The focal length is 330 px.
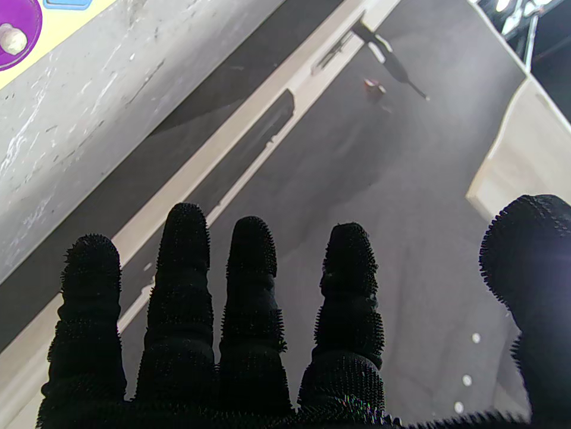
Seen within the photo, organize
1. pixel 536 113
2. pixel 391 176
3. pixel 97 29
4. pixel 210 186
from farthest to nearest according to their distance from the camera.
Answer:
pixel 536 113 → pixel 391 176 → pixel 210 186 → pixel 97 29

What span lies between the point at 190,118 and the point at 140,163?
0.121 meters

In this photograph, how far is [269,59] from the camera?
65.0cm

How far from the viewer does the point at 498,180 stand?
2.983 ft

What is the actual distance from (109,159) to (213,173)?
175 mm

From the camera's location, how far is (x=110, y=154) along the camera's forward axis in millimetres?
420

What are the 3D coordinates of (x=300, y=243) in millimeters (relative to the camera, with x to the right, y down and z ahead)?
(25, 54, 612)

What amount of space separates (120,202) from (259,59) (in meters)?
0.385

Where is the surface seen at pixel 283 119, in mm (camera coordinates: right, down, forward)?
(-6, -185, 642)

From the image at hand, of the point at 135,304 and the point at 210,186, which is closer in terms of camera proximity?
the point at 135,304

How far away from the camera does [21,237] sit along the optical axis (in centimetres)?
34.5

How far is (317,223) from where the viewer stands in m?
0.636

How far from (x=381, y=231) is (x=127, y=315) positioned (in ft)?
1.669

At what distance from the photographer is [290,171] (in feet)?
2.064

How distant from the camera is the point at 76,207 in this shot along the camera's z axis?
1.435ft

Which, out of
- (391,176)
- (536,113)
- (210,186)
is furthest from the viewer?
(536,113)

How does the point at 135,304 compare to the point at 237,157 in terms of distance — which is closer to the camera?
the point at 135,304

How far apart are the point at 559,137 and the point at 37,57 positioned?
1.333 meters

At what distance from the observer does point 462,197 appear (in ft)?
2.740

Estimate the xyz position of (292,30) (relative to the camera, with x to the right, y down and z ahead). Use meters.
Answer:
(0.012, -0.383, 0.688)

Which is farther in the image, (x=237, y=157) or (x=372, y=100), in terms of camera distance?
(x=372, y=100)

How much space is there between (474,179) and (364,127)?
338mm

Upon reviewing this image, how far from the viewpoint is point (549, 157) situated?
1.036 meters
